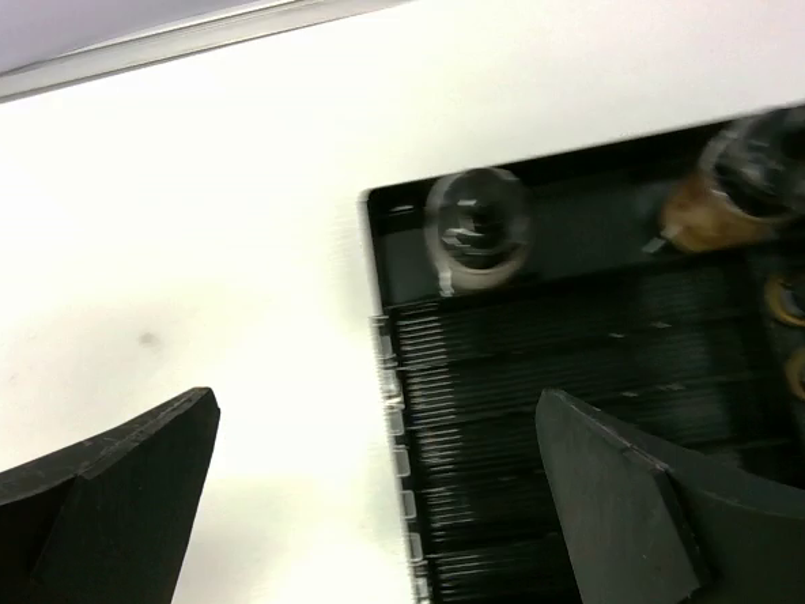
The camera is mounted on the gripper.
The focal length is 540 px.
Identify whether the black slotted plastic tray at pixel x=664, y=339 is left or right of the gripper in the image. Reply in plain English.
For the black slotted plastic tray, it's right.
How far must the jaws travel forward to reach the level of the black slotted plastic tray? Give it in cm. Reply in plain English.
That'd be 16.2 cm.
